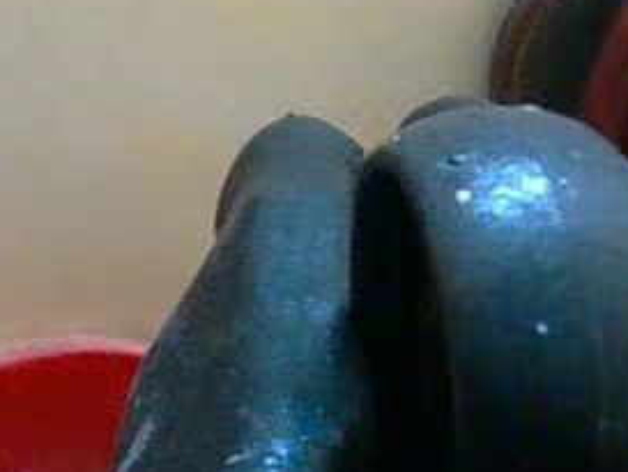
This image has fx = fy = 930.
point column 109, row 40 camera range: 61.4 centimeters
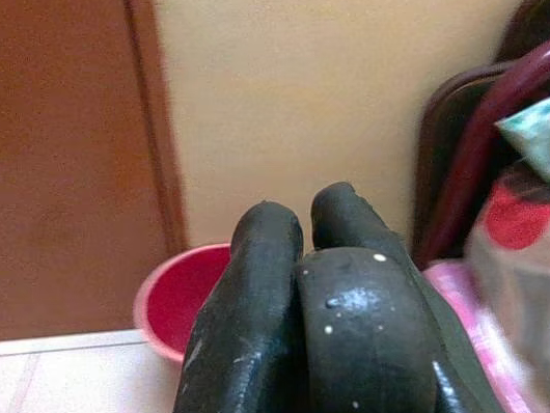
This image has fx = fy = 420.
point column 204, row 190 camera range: 75.3 centimeters
